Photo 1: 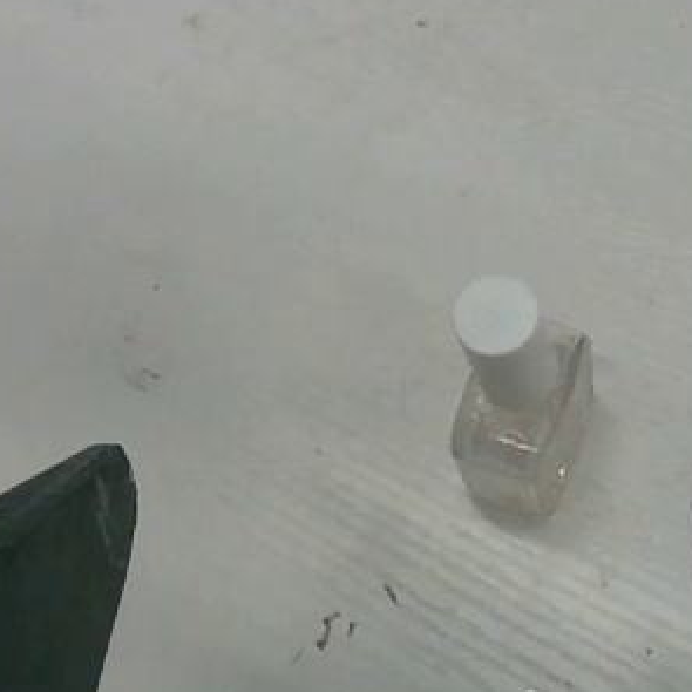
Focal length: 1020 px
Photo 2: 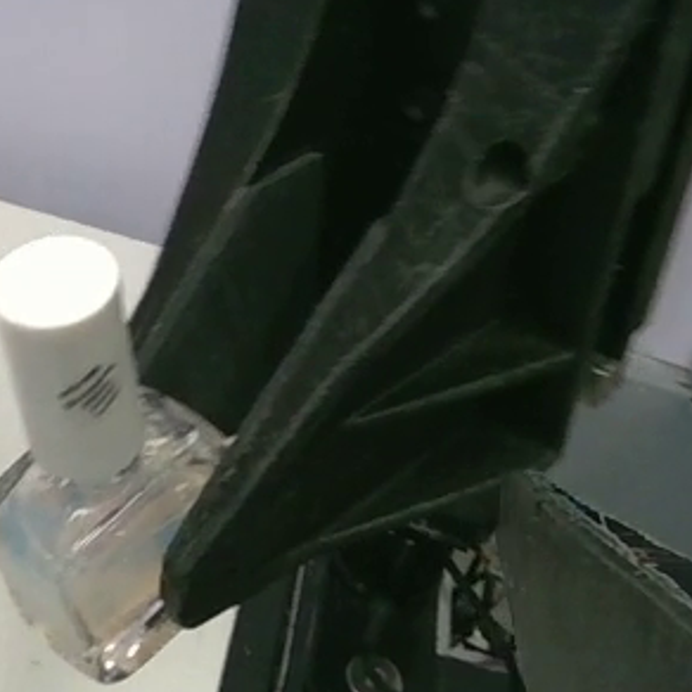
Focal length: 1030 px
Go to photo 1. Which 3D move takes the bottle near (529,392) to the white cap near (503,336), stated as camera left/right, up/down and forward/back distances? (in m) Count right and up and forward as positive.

[-0.006, +0.010, -0.018]

